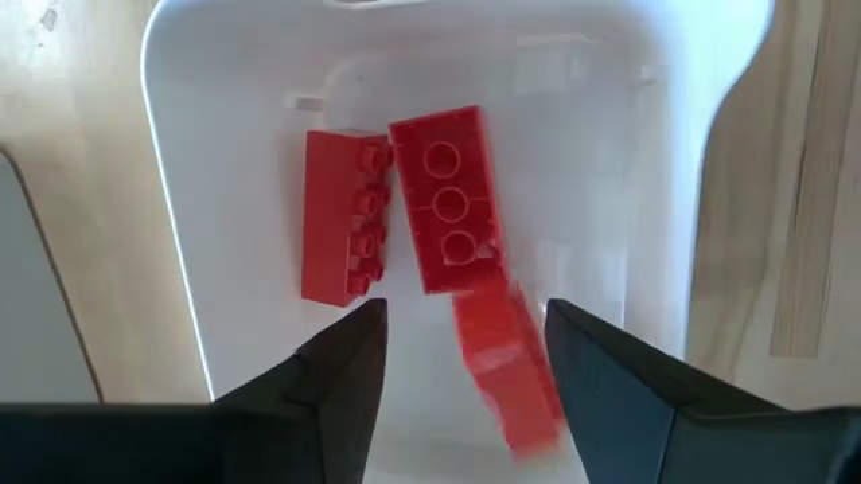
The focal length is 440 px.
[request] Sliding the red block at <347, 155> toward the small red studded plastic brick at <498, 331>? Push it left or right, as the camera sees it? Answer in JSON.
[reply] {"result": "right"}
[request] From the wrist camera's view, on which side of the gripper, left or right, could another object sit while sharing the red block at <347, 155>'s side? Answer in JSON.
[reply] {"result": "left"}
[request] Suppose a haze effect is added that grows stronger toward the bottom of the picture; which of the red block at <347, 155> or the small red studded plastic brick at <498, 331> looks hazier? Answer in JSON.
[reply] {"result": "the small red studded plastic brick"}
